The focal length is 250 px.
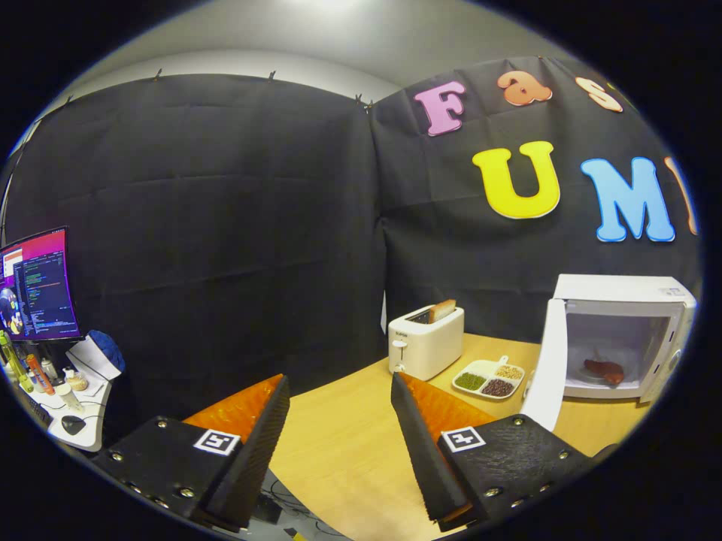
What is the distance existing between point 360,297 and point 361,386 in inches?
19.70

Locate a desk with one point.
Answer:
(77,419)

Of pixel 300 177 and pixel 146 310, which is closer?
pixel 146 310

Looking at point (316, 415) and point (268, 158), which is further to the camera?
point (268, 158)

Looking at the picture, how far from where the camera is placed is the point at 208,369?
0.629m

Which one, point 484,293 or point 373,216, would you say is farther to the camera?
point 373,216

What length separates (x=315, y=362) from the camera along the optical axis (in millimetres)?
875

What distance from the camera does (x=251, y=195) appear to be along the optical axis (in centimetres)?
72.3

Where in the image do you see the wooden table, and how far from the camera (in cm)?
(350, 443), 33.4 cm

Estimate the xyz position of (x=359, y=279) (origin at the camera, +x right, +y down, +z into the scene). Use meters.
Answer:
(-0.007, 0.040, 1.000)

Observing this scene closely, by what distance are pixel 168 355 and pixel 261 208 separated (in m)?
0.633

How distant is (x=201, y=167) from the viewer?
1.992ft

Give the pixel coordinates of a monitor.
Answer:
(34, 285)

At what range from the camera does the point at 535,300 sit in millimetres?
679

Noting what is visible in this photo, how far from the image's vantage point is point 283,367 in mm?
794

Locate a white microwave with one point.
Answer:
(628, 300)

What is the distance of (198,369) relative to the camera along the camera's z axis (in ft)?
1.988

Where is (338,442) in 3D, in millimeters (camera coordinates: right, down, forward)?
(-33, 355, 340)

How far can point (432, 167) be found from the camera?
0.927 meters

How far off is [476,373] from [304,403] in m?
0.426

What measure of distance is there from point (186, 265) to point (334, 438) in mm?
658

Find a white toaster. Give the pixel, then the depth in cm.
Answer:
(425, 343), 50.4 cm
